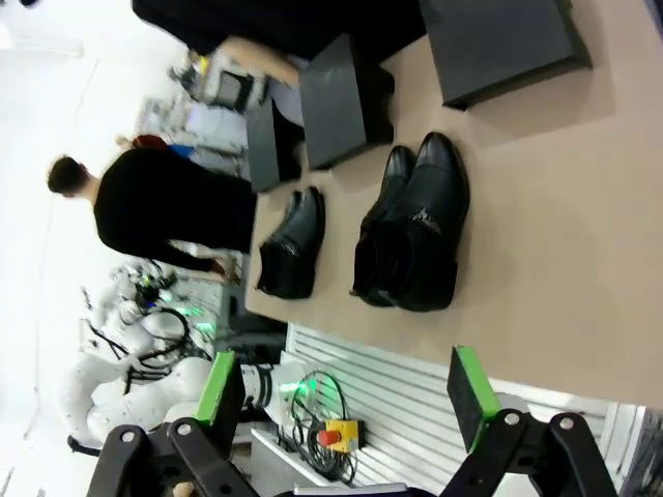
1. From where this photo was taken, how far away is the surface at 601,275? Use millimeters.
approximately 327 millimeters
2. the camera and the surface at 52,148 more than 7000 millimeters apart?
no
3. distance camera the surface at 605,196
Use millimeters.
approximately 331 millimeters
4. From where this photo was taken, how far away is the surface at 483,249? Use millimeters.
approximately 475 millimeters
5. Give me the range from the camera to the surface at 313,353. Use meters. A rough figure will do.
approximately 1.07 meters
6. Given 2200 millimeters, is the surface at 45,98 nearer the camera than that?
no
